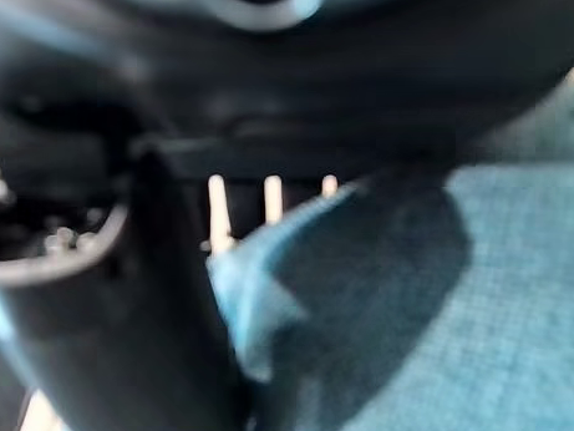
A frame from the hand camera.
* **pixel column 511, row 233 distance from lens:** 0.092 meters
* **pixel column 458, row 320 distance from lens:** 0.089 meters
* **pixel column 364, row 167 distance from lens:** 0.074 meters
* **pixel column 202, row 409 distance from lens:** 0.080 meters
* **pixel column 544, row 420 distance from lens:** 0.076 meters
